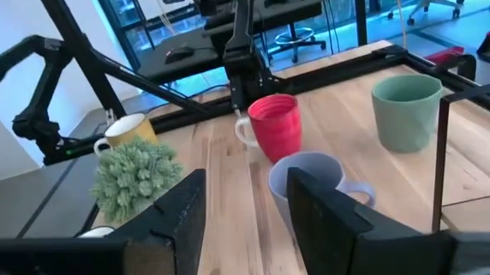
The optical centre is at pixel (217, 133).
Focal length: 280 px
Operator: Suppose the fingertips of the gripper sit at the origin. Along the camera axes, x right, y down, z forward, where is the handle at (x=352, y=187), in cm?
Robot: (13.6, 4.3, 20.1)
